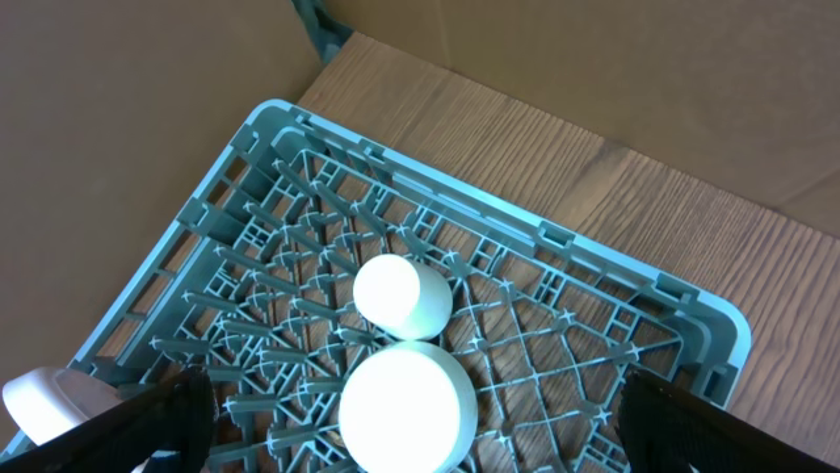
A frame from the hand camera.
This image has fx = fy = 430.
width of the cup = 63 millimetres
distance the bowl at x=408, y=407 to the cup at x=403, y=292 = 91 millimetres
